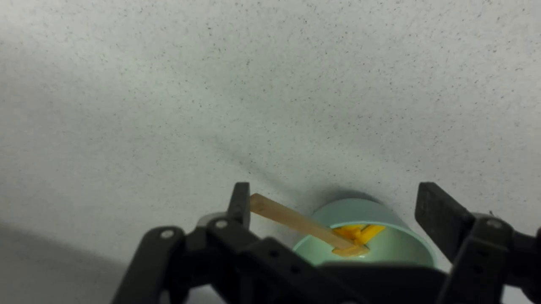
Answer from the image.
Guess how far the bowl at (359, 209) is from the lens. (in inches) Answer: Around 13.2 inches
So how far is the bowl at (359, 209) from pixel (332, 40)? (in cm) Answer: Around 17.7 centimeters
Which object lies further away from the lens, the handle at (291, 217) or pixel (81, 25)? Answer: Pixel (81, 25)
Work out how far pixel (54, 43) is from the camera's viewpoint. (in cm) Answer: Around 32.1 centimeters
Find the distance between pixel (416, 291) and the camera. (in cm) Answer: Around 8.5 centimeters
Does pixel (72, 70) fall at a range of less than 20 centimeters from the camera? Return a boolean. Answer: False
